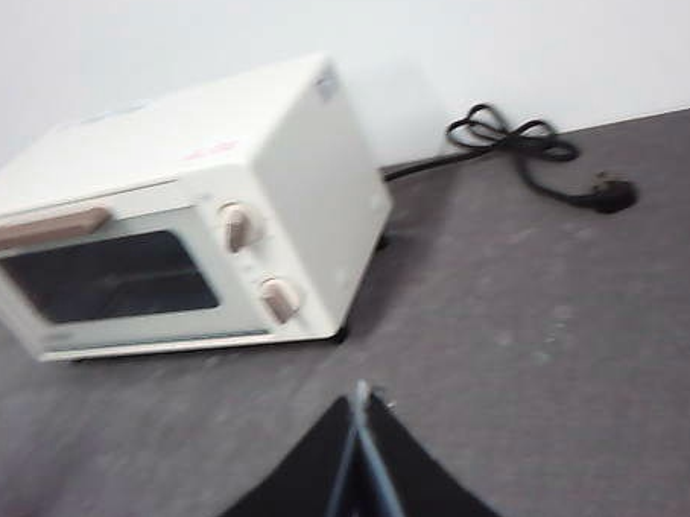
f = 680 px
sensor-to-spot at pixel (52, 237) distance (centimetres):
57.0
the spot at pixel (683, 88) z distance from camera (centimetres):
71.8
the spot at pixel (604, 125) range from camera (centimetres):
76.6
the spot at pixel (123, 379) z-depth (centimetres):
69.9
